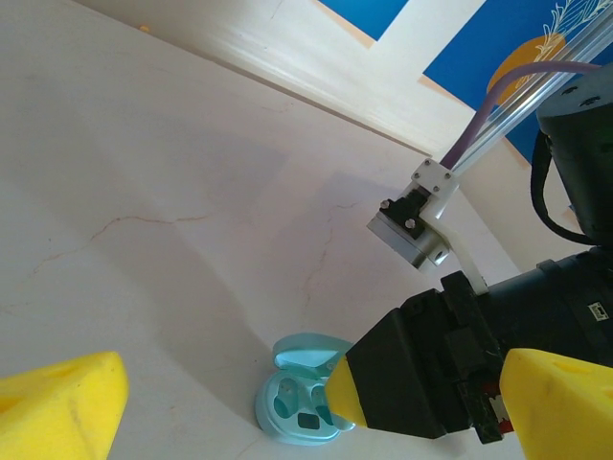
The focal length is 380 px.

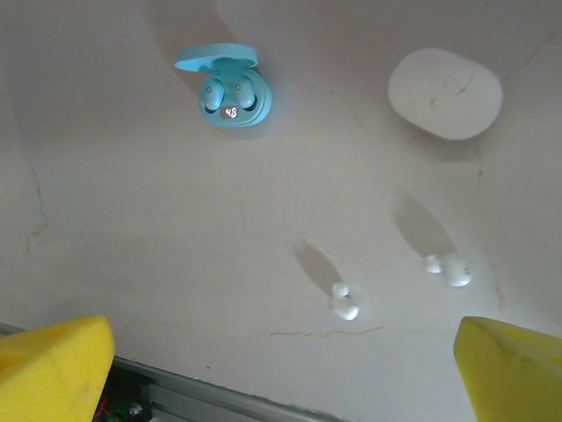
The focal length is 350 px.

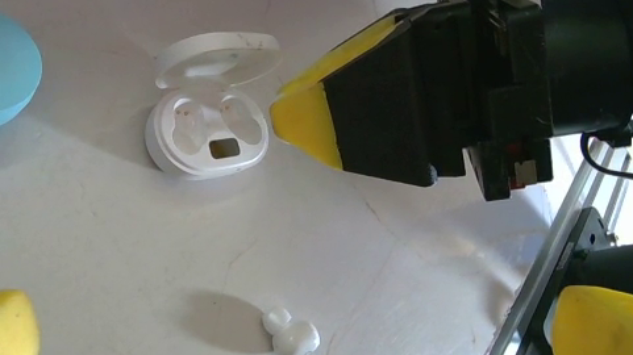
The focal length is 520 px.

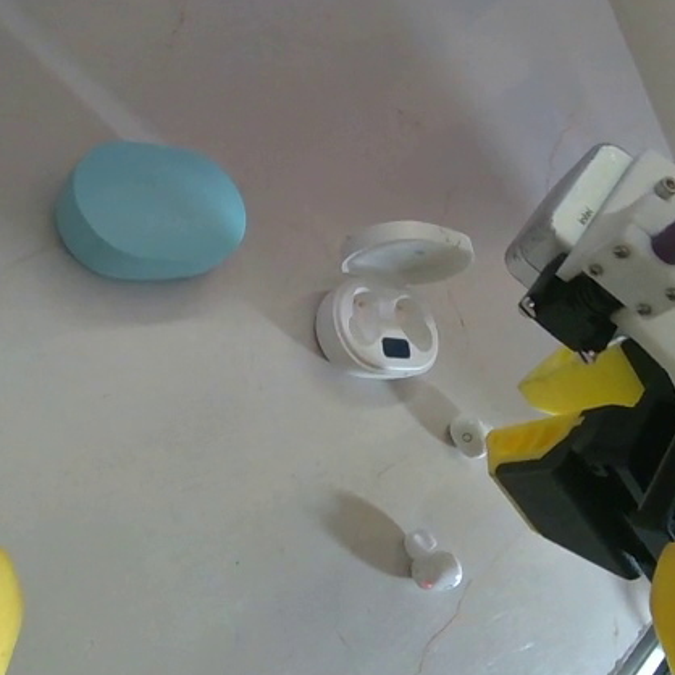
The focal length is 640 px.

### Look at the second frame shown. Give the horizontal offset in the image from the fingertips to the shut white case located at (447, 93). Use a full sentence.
Laterally, the shut white case located at (447, 93) lies away from the gripper tips by 8.6 cm to the right.

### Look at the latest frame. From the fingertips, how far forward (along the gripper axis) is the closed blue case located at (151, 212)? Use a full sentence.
Ignoring sideways offset, the closed blue case located at (151, 212) is ahead of the fingertips along the tool axis by 12.2 cm.

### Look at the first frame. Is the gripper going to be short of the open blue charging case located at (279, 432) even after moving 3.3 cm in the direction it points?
yes

